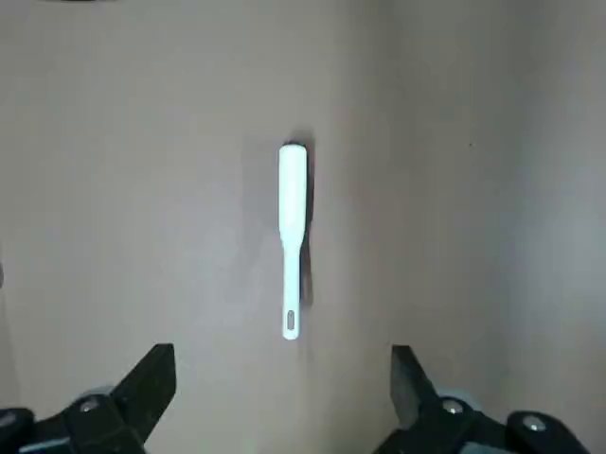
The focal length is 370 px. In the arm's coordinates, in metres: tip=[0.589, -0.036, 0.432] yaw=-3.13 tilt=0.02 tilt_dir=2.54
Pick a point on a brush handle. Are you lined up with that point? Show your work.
Brush handle: pixel (291, 317)
Going straight down, the gripper lands at: (298, 229)
Gap right in the picture ~ -0.009 m
Gap up in the picture ~ -0.123 m
Picture right, in the arm's axes = (cos(yaw), sin(yaw)) = (cos(-3.13), sin(-3.13)) = (-1.000, -0.012)
Picture up, in the arm's axes = (-sin(yaw), cos(yaw)) = (0.012, -1.000)
Move = gap right * picture right + gap up * picture up = -0.009 * (-1.000, -0.012) + (-0.123) * (0.012, -1.000) = (0.008, 0.123) m
Goal = tip + move = (0.589, -0.036) + (0.008, 0.123) = (0.597, 0.087) m
Length of the move = sqrt(0.008**2 + 0.123**2) = 0.123 m
Lined up (within 0.02 m)? 0.123 >= 0.02, so no
